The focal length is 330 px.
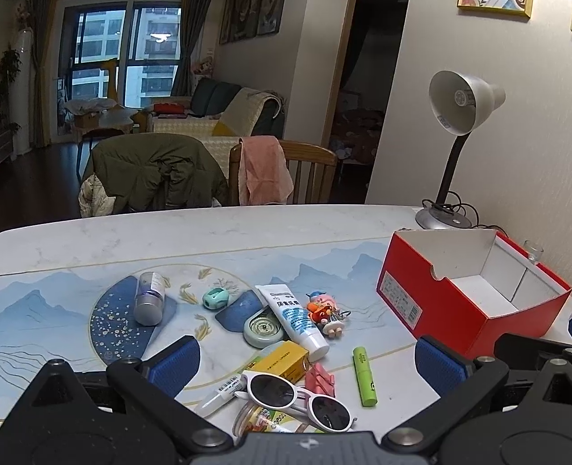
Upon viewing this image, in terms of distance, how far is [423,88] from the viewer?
110.3cm

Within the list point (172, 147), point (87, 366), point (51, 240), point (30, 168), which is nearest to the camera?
point (87, 366)

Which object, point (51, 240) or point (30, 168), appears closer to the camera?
point (51, 240)

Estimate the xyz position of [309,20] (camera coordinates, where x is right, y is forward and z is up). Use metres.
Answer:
(0.133, 1.900, 1.413)

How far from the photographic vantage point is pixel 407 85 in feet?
3.86

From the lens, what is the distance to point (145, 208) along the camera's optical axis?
1.30m

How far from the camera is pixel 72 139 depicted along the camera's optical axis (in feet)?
12.65

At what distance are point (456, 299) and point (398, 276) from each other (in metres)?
0.12

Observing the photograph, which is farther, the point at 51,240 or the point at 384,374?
the point at 51,240

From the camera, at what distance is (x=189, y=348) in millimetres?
124

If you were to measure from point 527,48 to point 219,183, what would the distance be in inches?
47.63

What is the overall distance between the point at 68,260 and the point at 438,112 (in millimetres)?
783

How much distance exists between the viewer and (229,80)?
3.45 meters

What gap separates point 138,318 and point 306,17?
2.16 metres

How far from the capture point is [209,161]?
1.28 metres

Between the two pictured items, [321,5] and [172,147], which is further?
[321,5]

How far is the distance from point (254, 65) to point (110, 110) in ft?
7.33

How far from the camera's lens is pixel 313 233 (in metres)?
0.69

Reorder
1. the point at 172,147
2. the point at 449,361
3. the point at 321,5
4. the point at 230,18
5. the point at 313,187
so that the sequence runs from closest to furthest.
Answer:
the point at 449,361 → the point at 172,147 → the point at 313,187 → the point at 321,5 → the point at 230,18

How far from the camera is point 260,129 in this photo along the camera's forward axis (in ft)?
7.18

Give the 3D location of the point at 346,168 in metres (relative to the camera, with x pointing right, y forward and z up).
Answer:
(0.677, 3.743, 0.733)

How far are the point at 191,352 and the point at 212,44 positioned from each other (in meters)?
4.96

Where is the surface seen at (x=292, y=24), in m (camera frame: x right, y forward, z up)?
(0.021, 2.034, 1.470)
